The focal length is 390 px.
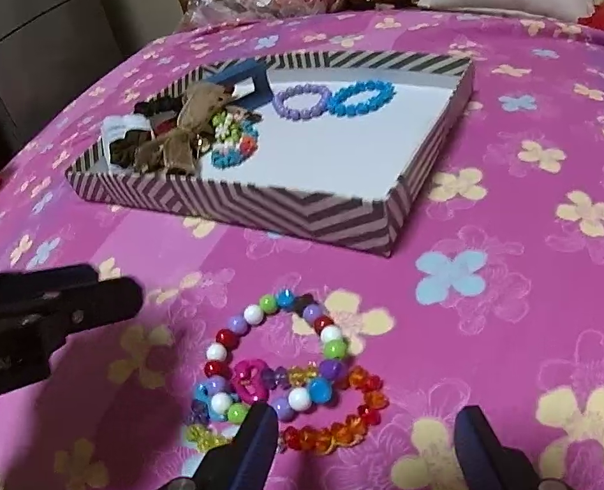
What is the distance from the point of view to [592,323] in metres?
0.141

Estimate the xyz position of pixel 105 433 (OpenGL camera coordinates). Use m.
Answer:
(-0.106, -0.091, -0.167)

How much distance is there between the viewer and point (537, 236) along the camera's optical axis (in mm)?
185

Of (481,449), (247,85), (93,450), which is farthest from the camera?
(247,85)

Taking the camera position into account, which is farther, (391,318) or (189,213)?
(189,213)

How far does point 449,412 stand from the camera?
0.134 m

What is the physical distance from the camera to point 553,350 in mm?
138

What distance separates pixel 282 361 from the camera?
17.1cm

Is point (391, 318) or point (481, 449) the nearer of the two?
point (481, 449)

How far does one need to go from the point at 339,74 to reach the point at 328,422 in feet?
1.132

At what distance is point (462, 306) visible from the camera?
167 millimetres

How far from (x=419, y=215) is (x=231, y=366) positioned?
13.2 centimetres

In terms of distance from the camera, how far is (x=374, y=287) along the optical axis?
0.617 feet

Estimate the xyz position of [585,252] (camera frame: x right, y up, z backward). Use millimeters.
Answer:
(150, 2, -169)

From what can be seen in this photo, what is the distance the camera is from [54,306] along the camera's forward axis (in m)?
0.120

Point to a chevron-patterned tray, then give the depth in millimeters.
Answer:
(278, 208), 212 millimeters

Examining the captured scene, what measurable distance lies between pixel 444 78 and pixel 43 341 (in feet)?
1.169

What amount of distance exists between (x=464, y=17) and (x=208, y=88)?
0.464m
